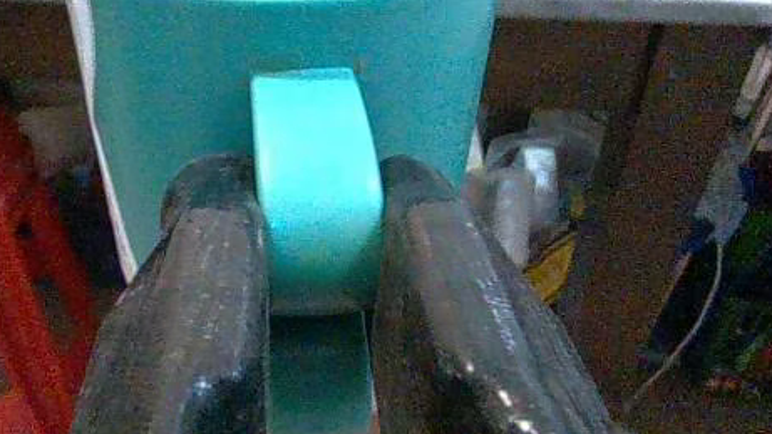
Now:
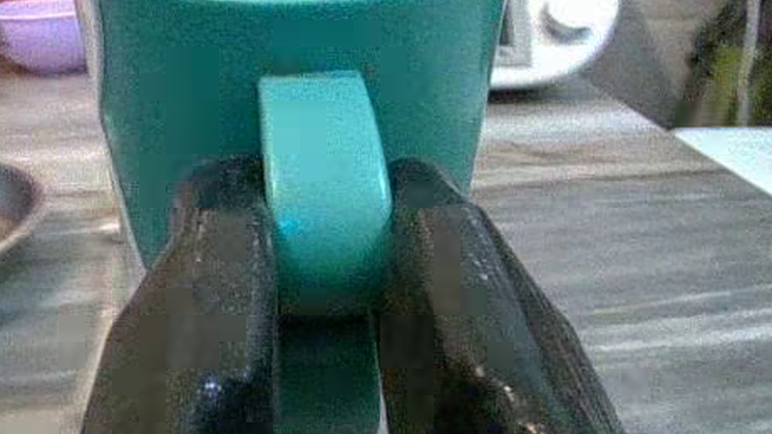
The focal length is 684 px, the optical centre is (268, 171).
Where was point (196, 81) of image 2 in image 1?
moved
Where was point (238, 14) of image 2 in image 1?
moved
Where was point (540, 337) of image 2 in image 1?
on the gripper
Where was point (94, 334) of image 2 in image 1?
out of view
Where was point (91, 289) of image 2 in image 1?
out of view
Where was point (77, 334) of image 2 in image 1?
out of view
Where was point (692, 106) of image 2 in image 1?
out of view
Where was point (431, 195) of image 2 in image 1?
on the gripper
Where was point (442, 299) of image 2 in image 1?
on the gripper
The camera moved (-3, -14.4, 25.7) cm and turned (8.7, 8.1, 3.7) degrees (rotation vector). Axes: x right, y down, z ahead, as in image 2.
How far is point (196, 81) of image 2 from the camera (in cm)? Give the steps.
Same point in image 1: it moved, so can't triangulate
Estimated depth ≈ 9.4 cm
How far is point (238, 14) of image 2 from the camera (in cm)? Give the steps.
Same point in image 1: it moved, so can't triangulate
Estimated depth ≈ 8.6 cm
